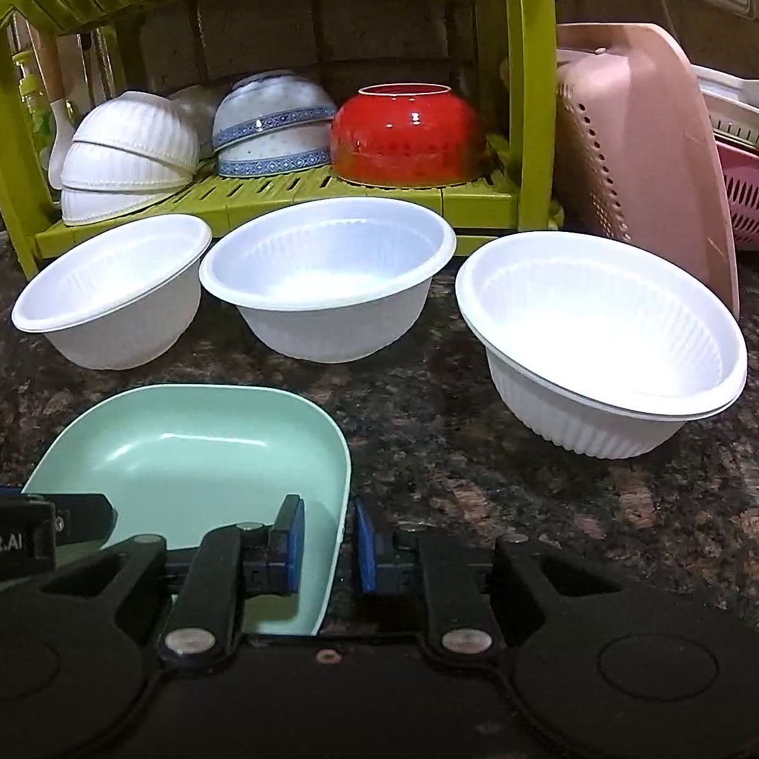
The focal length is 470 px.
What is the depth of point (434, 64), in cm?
44.4
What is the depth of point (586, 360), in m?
0.210
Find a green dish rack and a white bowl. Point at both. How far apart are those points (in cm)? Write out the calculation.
Green dish rack: pixel (233, 200), depth ≈ 32.6 cm
White bowl: pixel (328, 279), depth ≈ 28.8 cm
Difference in the image plane ≈ 10.1 cm
Depth difference = 32.6 − 28.8 = 3.8 cm
Straight-line distance = √(difference in the image plane² + depth difference²) = √(10.1² + 3.8²) = 10.8 cm
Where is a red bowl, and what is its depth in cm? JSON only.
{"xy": [395, 134], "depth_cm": 28.1}
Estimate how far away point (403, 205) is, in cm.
25.9
